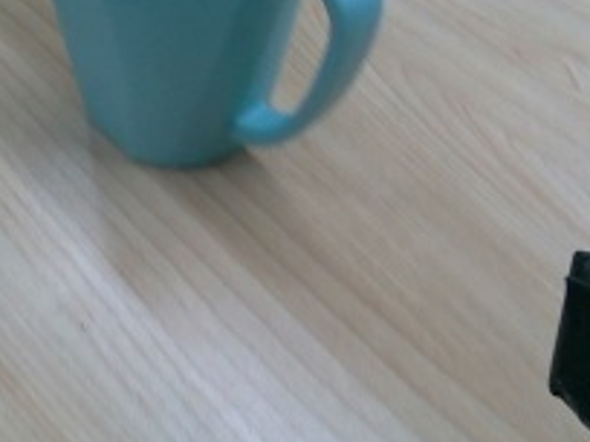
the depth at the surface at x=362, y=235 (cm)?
22.4 cm
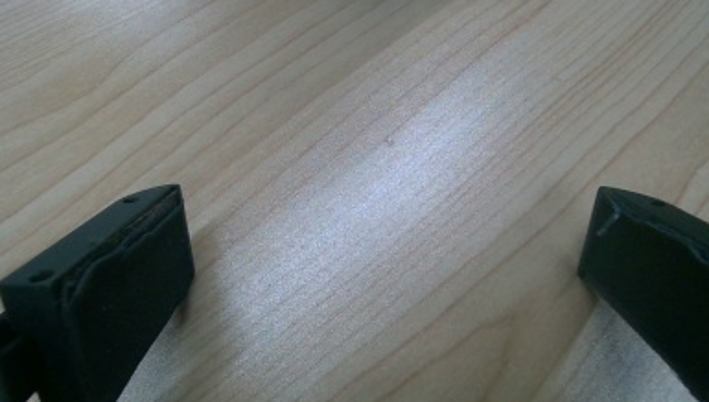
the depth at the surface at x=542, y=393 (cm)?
8.6 cm
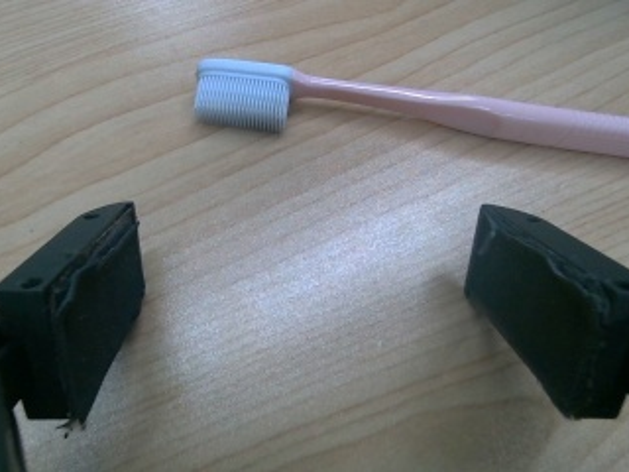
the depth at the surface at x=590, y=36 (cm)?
15.1 cm
